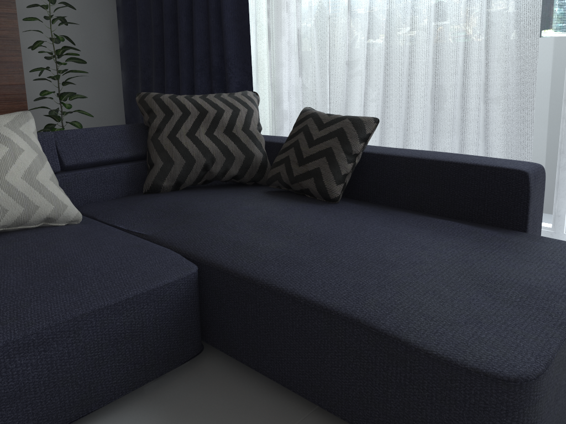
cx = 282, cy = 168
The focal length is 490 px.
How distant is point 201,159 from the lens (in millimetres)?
2113

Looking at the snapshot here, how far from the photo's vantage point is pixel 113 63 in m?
4.17

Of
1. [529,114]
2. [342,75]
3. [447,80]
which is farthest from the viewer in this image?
[342,75]

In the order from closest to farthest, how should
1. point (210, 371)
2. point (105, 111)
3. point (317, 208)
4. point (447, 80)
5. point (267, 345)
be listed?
point (267, 345) → point (210, 371) → point (317, 208) → point (447, 80) → point (105, 111)

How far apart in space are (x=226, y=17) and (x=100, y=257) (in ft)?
7.30

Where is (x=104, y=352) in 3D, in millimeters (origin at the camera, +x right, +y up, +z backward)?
(-422, -436, -1155)

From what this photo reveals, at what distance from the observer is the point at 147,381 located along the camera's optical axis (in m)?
1.25

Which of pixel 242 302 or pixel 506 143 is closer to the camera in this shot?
pixel 242 302

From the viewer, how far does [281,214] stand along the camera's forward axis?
1671mm

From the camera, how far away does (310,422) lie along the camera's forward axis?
1.16 meters

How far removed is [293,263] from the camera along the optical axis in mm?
1303

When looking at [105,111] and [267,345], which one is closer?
[267,345]

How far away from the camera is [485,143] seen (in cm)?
225

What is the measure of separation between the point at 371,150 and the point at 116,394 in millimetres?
1254

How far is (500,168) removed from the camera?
161 centimetres

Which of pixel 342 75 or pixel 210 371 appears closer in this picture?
pixel 210 371

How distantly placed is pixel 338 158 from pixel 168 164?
0.73 meters

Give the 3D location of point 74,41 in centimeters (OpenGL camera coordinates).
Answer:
(-167, 102, -391)

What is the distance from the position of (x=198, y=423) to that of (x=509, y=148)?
1.77 meters

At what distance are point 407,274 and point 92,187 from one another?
137 cm

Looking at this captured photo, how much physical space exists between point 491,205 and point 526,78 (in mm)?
776

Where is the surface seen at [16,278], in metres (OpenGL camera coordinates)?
(-0.68, -0.28, -1.24)

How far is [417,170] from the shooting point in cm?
182
